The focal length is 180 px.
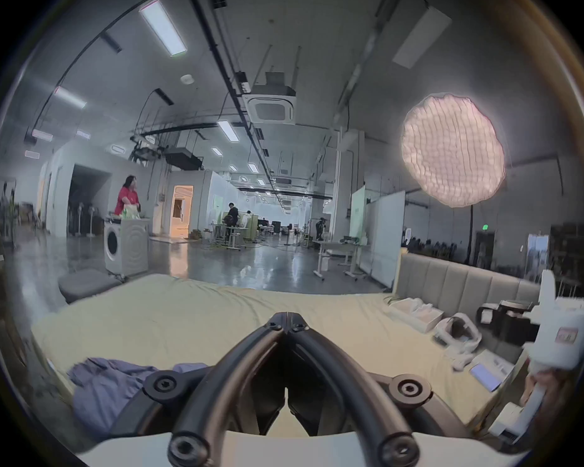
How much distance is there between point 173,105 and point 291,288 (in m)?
7.138

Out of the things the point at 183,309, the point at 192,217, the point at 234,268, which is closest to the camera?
the point at 183,309

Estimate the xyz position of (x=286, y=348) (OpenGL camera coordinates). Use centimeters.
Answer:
(-0.3, -6.4, -8.6)

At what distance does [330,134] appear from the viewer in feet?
20.785

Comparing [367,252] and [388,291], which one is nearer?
[388,291]

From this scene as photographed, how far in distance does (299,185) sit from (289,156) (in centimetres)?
150.3

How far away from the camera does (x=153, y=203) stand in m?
5.980

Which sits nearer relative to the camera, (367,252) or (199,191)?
(367,252)

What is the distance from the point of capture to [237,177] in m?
7.613

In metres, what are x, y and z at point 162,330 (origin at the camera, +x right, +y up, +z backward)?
(-0.521, -0.385, -0.519)

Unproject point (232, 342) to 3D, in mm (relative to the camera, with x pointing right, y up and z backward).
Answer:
(-228, -414, -573)

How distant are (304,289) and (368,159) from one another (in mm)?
6158

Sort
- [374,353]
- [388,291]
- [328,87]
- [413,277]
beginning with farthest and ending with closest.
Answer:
[328,87] > [388,291] > [413,277] > [374,353]

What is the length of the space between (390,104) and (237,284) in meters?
6.301

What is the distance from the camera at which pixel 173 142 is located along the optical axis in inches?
232.52

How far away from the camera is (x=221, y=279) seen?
278.1 cm

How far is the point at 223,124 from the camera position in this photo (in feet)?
12.737

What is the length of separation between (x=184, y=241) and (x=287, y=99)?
5.822m

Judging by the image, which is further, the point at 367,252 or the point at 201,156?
the point at 201,156

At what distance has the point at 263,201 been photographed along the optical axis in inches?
298.66

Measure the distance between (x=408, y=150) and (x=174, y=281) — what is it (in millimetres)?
2022

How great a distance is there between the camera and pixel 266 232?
7.365 metres

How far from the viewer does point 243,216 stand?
7.125 m
